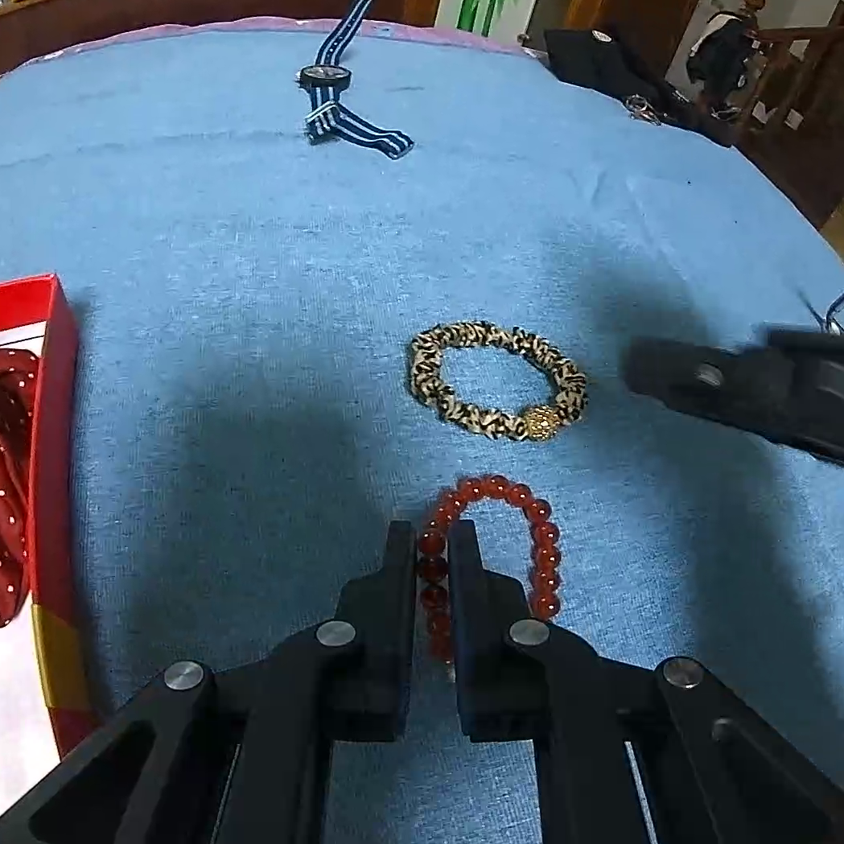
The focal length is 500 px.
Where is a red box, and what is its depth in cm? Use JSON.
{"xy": [59, 385], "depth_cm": 12.9}
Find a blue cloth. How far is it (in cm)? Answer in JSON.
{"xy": [244, 289], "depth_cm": 18.5}
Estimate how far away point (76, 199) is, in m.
0.20
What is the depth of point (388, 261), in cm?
21.0
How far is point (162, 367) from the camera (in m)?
0.16
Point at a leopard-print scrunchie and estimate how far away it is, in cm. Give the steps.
Position in the image: (498, 385)
Endpoints: (410, 372), (586, 389)
Size in the image = √((586 - 410)² + (389 - 372)²) = 177 px
Actual size ≈ 6.9 cm
Depth = focal length × actual size / size in the image = 500 × 6.9 / 177 = 19.5 cm
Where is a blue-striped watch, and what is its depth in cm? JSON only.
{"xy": [325, 77], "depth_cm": 30.0}
